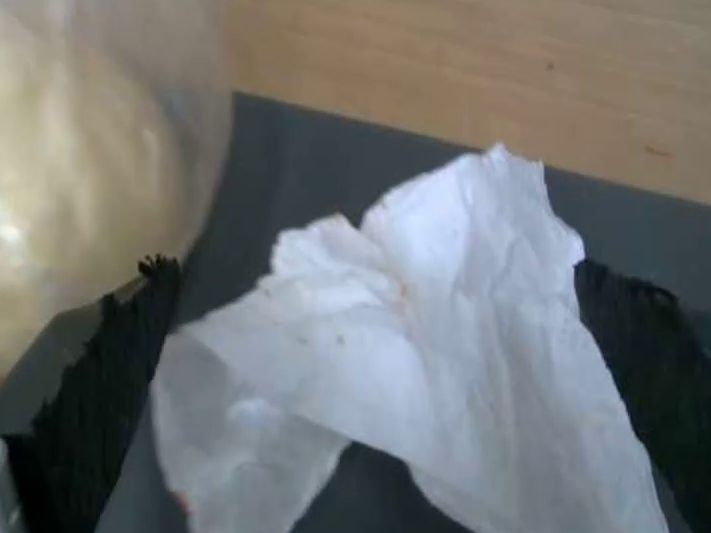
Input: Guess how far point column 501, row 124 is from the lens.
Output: around 20.3 centimeters
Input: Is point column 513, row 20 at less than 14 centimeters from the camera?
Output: no
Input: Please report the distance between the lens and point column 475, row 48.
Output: around 22.7 centimeters
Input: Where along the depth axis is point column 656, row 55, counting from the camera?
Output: around 24.5 centimeters
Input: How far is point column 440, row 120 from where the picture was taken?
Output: around 19.7 centimeters
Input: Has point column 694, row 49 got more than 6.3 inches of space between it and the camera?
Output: yes
